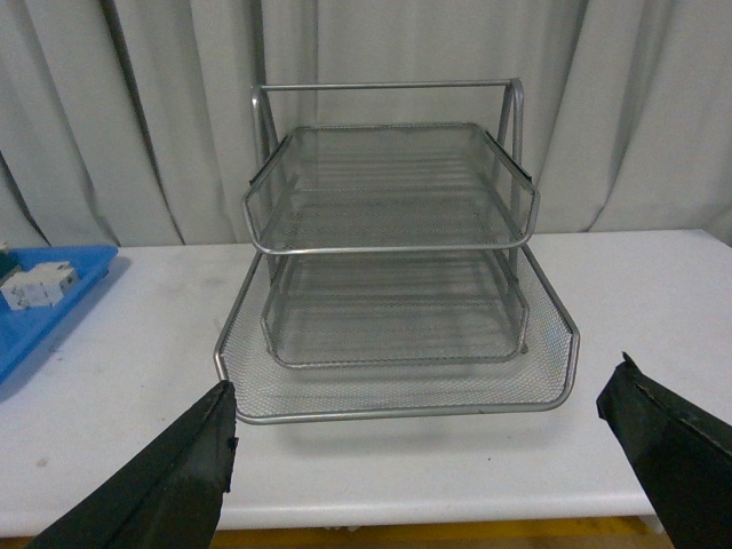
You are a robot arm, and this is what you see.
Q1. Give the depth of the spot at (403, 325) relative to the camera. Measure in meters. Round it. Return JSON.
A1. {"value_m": 0.56}

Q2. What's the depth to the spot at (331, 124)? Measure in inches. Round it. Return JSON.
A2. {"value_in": 25}

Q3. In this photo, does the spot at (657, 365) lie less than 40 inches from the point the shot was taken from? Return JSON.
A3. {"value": true}

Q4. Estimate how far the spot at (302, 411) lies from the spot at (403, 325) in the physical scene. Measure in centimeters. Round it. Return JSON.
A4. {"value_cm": 26}

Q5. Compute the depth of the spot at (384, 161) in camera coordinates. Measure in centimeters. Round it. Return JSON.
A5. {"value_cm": 67}

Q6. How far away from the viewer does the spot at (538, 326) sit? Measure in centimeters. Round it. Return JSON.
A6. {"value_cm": 37}

